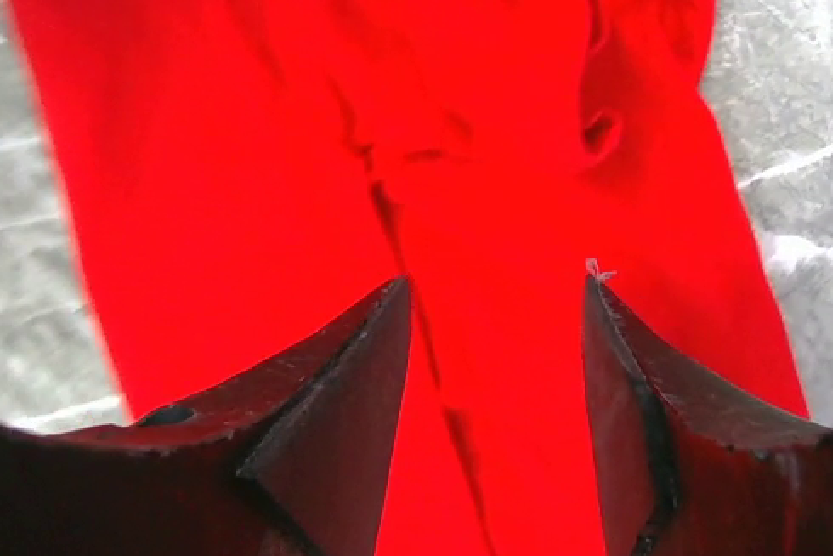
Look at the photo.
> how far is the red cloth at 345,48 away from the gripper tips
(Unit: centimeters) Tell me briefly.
Estimated at 10.1 cm.
